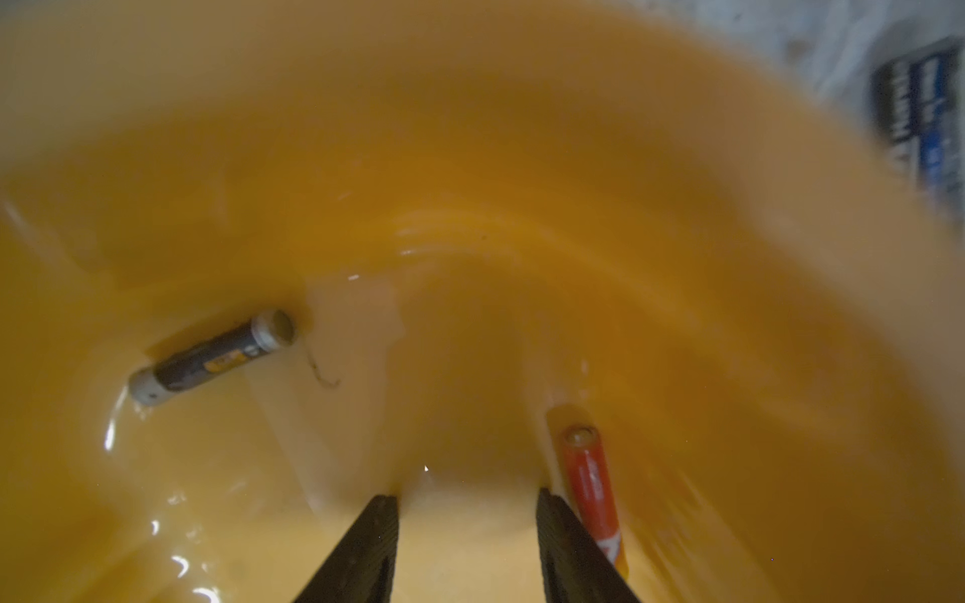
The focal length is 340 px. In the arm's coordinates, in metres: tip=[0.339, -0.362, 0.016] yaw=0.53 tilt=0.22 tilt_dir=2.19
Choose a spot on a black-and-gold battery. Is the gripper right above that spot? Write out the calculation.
Black-and-gold battery: at (266, 333)
Where the gripper would land: (471, 503)
Offset right in the image: about -0.044 m
Offset up in the image: about 0.050 m
Image right, in the arm's axes = (cos(yaw), sin(yaw)) = (cos(0.53), sin(0.53)) = (0.863, 0.506)
Image up, in the arm's axes = (-sin(yaw), cos(yaw)) = (-0.506, 0.863)
Move = offset right * image right + offset up * image up = -0.044 * (0.863, 0.506) + 0.050 * (-0.506, 0.863) = (-0.063, 0.021) m
New position = tip + move = (0.339, -0.362) + (-0.063, 0.021) = (0.276, -0.341) m
Length of the move = sqrt((-0.063)^2 + 0.021^2) = 0.066 m
Lined up (within 0.02 m)? 0.066 >= 0.02, so no
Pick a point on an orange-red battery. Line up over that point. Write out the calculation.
Orange-red battery: at (584, 459)
Where the gripper would land: (471, 503)
Offset right in the image: about 0.027 m
Offset up in the image: about 0.019 m
Image right, in the arm's axes = (cos(yaw), sin(yaw)) = (cos(0.53), sin(0.53)) = (0.863, 0.506)
Image up, in the arm's axes = (-sin(yaw), cos(yaw)) = (-0.506, 0.863)
Move = offset right * image right + offset up * image up = 0.027 * (0.863, 0.506) + 0.019 * (-0.506, 0.863) = (0.014, 0.030) m
New position = tip + move = (0.339, -0.362) + (0.014, 0.030) = (0.353, -0.332) m
Length of the move = sqrt(0.014^2 + 0.030^2) = 0.033 m
Lined up before moving (within 0.02 m)? 0.033 >= 0.02, so no
